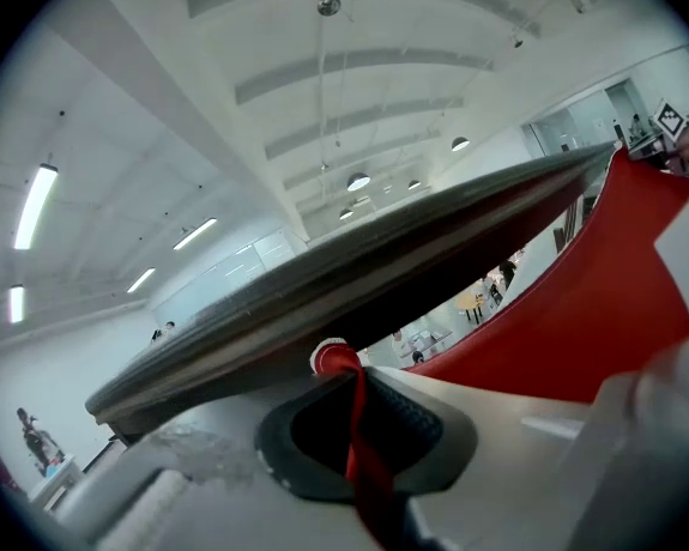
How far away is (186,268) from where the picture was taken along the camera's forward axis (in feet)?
14.127

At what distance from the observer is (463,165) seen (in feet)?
16.474

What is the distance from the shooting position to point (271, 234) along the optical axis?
15.260ft

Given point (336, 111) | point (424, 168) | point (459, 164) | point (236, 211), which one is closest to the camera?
point (336, 111)

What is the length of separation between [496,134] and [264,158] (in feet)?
19.763

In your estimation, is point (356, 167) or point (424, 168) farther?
point (424, 168)

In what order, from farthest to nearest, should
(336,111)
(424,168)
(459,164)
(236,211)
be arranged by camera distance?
(424,168) → (459,164) → (236,211) → (336,111)

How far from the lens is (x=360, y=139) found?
4114 mm

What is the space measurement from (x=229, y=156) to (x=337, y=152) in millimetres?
3965

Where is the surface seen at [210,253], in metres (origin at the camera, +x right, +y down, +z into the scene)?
(-3.666, -0.603, 4.356)

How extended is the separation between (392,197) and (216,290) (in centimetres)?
694.5

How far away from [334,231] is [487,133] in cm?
622.8

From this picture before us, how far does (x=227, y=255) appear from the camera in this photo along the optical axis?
4462 mm

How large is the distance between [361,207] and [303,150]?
3659 millimetres

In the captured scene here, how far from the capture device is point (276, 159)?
140.04 inches

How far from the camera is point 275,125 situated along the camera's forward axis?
8.845ft

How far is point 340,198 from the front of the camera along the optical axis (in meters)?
6.846

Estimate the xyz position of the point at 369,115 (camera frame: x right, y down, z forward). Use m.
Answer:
(0.526, -3.683, 3.342)

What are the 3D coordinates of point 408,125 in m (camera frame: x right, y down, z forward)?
(1.728, -4.262, 4.063)

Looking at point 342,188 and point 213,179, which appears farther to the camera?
point 342,188

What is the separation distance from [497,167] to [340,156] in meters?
4.666

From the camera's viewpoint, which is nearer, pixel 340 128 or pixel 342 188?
pixel 340 128

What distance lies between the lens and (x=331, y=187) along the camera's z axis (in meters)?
5.868
